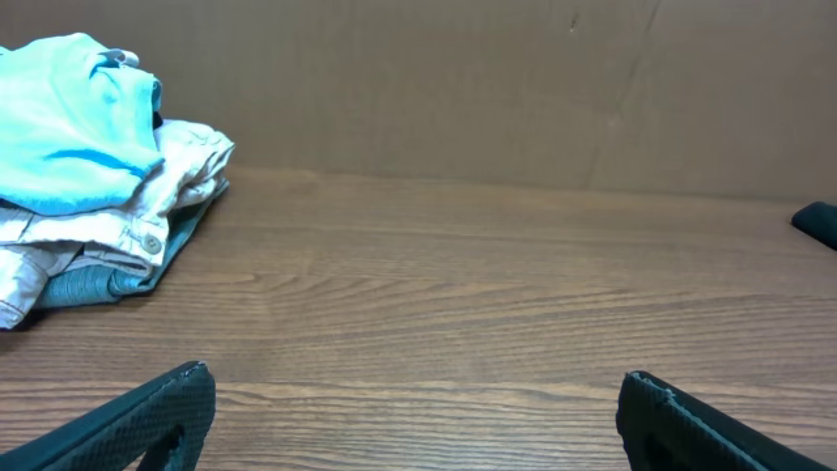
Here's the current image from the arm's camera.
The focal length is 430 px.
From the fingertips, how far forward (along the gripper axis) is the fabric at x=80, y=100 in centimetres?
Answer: 26.5 centimeters
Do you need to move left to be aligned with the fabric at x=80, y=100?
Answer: yes
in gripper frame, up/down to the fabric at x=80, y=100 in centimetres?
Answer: up: 2.4 centimeters
